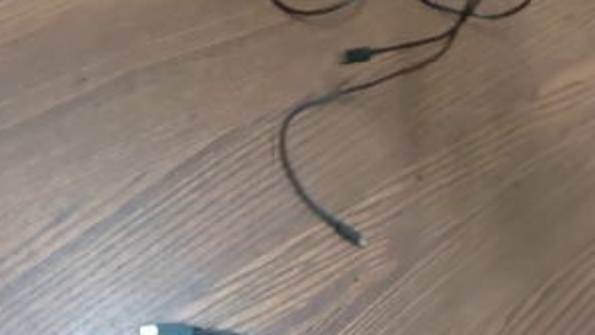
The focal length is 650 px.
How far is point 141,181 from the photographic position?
1.879 feet

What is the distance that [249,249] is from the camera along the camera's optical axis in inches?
22.45

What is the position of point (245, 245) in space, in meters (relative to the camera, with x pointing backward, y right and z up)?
(-0.571, -0.047, -0.068)

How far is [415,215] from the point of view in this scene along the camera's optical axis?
0.635 metres

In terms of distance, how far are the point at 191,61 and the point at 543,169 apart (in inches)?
15.42

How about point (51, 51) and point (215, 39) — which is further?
point (215, 39)

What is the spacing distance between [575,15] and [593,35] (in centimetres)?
3.5

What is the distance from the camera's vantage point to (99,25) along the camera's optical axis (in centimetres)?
63.9

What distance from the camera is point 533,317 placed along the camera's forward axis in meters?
0.618

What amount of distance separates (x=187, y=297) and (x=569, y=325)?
36.3cm

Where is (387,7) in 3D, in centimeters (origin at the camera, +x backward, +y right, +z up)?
(-76.3, 10.4, 18.7)

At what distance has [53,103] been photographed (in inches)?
23.01

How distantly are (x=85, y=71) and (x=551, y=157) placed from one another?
498 mm

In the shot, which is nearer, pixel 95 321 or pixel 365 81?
pixel 95 321

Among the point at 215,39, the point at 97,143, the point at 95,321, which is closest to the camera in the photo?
the point at 95,321

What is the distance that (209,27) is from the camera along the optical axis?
0.676 meters

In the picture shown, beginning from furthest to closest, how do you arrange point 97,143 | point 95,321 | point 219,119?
point 219,119, point 97,143, point 95,321

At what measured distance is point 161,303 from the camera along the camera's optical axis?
527 mm

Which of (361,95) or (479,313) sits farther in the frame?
(361,95)

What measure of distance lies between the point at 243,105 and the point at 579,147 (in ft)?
1.263

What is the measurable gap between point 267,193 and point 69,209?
0.175m

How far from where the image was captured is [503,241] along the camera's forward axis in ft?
2.131

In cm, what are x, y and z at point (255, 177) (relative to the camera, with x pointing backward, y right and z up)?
(-60.6, -4.0, -0.9)
